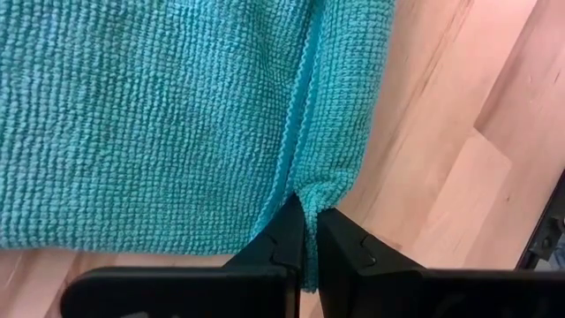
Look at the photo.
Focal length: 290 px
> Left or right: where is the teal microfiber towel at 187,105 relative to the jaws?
From what I can see, left.
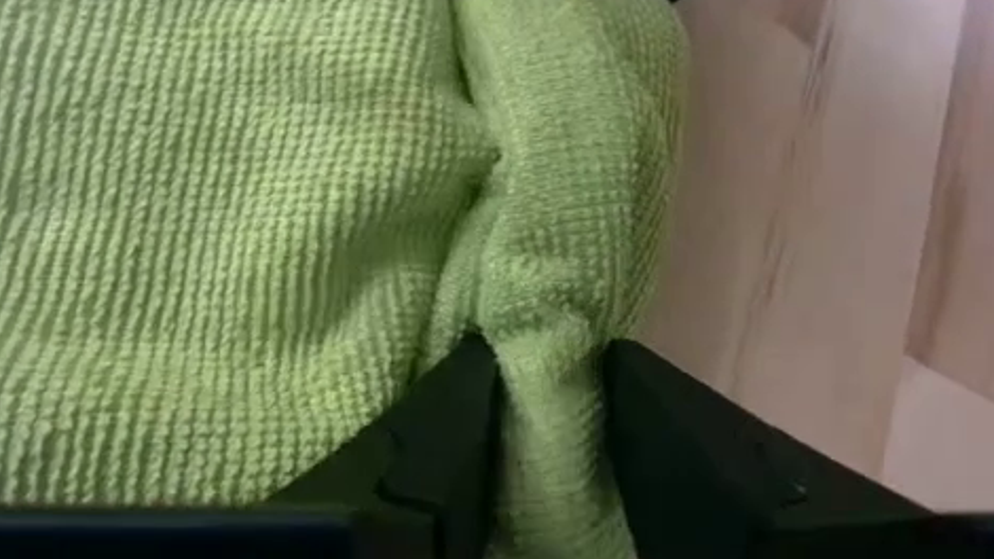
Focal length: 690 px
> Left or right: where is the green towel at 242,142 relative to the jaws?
From what I can see, left.
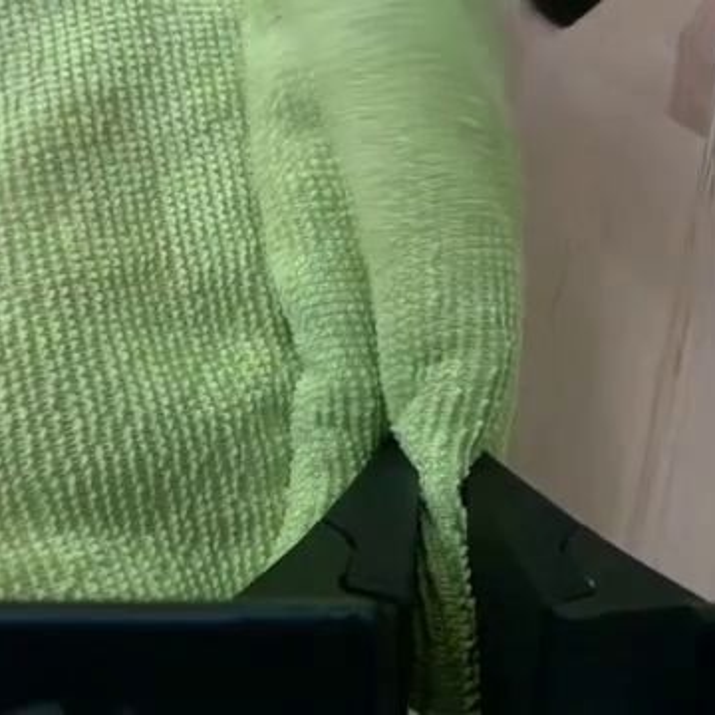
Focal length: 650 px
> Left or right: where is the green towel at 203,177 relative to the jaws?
From what I can see, left.
